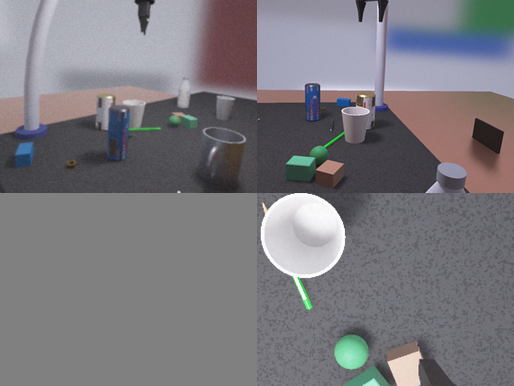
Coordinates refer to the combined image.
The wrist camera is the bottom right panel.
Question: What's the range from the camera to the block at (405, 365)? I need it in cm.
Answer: About 50 cm.

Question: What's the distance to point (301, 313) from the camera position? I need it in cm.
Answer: About 51 cm.

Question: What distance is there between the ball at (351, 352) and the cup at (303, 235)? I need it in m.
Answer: About 0.15 m.

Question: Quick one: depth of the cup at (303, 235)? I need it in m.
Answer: About 0.48 m.

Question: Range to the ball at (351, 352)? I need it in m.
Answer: About 0.49 m.

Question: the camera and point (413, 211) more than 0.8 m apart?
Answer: Nope.

